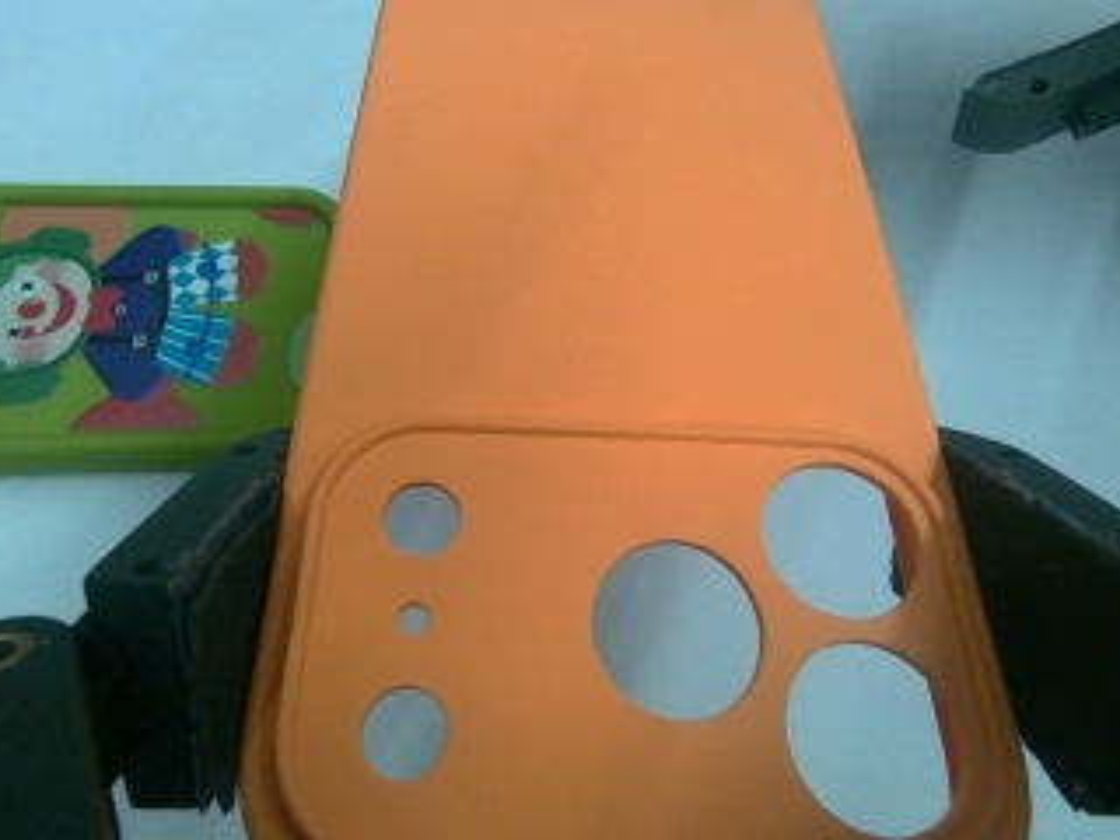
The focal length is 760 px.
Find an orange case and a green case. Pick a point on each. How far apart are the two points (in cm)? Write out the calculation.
Orange case: at (610, 341), depth: about 8.4 cm
Green case: at (57, 327), depth: about 17.6 cm
Difference across the image: about 12.2 cm
Depth difference = 17.6 - 8.4 = 9.2 cm
Distance = sqrt(difference across the image^2 + depth difference^2) = sqrt(12.2^2 + 9.2^2) = 15.3 cm
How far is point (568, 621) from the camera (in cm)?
7.3
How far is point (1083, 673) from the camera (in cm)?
6.7
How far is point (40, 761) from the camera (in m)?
0.049
